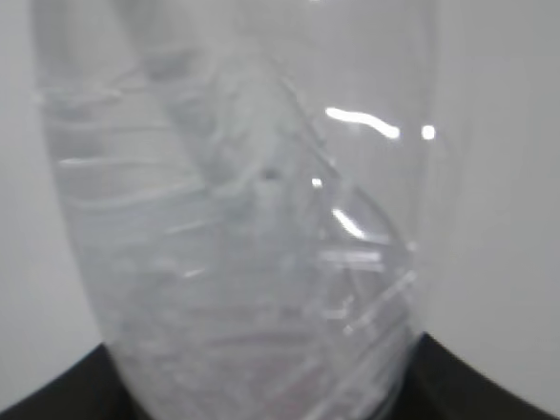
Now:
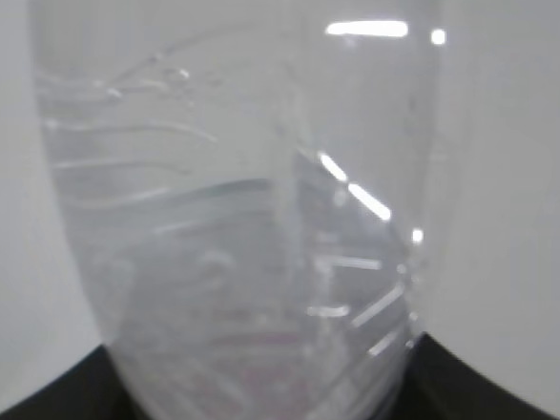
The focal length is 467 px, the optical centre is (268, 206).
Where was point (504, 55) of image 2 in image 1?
out of view
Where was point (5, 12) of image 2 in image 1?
[6, 62]
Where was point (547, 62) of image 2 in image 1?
out of view
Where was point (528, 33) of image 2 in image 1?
out of view
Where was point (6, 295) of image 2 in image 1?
[80, 319]
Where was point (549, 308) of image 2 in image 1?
out of view
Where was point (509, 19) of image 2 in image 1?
out of view
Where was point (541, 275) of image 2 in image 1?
out of view
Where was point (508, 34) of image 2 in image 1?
out of view
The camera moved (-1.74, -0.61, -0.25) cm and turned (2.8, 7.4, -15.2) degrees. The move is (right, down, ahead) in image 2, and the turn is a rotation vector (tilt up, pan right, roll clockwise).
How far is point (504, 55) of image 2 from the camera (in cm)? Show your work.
In image 1: out of view, so can't triangulate
Depth ≈ 33.1 cm
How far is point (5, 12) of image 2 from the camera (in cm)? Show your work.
In image 1: (6, 62)
Lens distortion: small
Without the rotation = (6, 62) rotated by (-2.8, -7.4, 15.2) degrees = (-25, 1)
Disparity in x = -25 - 5 = -30 px
Pixels from centre = -25 - 268 = -293 px
Depth = (focal length * move right - pixels from centre * move ahead) / disparity = (467 * (-1.74) - (-293) * (-0.25)) / (-30) = (-812.58 - 73.25) / (-30) = -885.83 / (-30) = 29.5 cm
